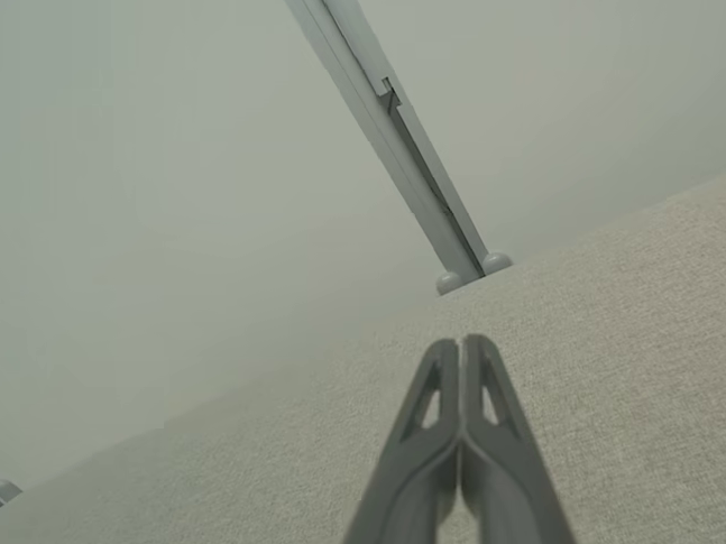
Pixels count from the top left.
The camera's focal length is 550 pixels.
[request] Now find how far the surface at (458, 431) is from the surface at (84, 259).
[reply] 876 millimetres.
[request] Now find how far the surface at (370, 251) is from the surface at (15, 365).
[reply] 628 millimetres.
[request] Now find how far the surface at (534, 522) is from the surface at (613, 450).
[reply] 167 millimetres.
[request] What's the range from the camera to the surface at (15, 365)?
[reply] 976 millimetres.
